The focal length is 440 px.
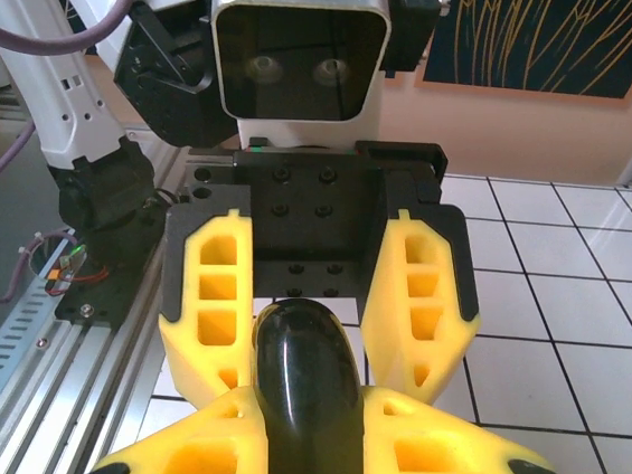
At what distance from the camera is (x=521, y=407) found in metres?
0.412

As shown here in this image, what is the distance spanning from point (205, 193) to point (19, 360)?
0.381 meters

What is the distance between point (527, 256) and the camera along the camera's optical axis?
0.569 metres

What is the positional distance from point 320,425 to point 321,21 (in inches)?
3.38

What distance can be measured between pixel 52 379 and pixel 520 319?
1.586ft

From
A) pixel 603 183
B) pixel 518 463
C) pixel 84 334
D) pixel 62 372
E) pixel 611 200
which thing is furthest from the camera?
pixel 603 183

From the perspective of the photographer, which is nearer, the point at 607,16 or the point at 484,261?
the point at 484,261

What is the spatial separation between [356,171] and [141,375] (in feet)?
1.138

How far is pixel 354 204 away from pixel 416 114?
1.981ft

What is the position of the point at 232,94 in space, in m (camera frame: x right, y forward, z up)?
(-0.023, 0.123, 0.040)

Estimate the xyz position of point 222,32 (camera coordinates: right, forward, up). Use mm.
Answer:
(-22, 104, 48)

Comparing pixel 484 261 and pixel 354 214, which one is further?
pixel 484 261

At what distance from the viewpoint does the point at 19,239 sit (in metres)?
0.529

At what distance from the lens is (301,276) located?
0.172m

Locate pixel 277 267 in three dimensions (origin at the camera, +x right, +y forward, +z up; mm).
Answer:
(-15, 170, -12)

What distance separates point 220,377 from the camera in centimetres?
11.3

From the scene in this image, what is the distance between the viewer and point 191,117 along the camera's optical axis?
0.787 feet

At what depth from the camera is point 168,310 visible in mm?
117

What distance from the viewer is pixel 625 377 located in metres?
0.444

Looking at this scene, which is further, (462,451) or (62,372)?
(62,372)

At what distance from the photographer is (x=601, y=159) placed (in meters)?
0.754

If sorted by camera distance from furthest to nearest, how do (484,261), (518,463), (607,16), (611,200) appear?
(611,200) > (607,16) > (484,261) > (518,463)

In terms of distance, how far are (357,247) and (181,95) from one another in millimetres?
133
